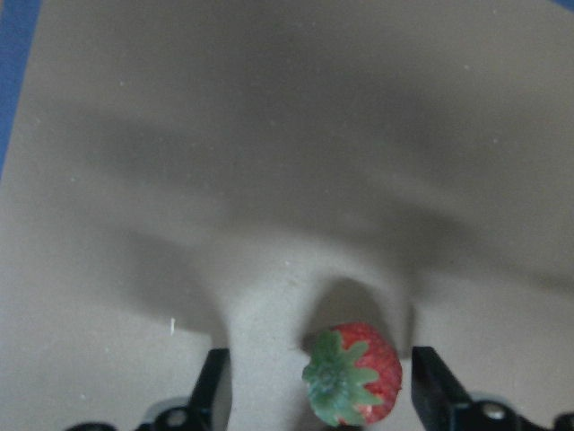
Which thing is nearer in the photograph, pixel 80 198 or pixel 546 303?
pixel 80 198

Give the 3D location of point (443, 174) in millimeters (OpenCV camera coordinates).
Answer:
(53, -14, 141)

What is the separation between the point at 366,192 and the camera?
0.462ft

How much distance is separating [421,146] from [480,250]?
0.144 feet

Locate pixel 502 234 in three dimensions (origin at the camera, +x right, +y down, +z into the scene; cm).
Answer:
(7.6, 0.6, 14.8)

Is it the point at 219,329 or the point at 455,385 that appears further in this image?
the point at 219,329

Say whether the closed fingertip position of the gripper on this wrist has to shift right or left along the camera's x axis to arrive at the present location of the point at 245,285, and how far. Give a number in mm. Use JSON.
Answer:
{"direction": "left", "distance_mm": 27}

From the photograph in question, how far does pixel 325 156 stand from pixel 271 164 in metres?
0.018

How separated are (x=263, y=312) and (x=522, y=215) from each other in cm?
9.8

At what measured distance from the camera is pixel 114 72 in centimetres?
12.6

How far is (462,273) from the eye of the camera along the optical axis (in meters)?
0.151

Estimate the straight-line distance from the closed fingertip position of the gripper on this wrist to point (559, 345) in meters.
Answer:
0.093

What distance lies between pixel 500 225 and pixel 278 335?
0.088 m

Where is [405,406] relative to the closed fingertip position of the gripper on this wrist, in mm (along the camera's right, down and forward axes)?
(34, 17, 3)

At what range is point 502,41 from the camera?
0.132m

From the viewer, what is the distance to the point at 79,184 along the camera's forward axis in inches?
5.24

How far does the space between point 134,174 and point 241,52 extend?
51 millimetres

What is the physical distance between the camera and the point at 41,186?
13.2 centimetres

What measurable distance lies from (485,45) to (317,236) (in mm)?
82

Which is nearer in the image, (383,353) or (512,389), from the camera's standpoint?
(383,353)

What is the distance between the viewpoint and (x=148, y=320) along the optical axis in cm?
14.6

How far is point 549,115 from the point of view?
0.139 m

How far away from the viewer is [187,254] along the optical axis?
14.2 cm

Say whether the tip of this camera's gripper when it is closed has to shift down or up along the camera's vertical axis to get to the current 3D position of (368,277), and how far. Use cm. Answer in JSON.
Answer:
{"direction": "up", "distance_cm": 3.6}

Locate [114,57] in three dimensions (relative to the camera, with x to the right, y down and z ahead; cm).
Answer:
(-5.2, -4.8, 12.5)
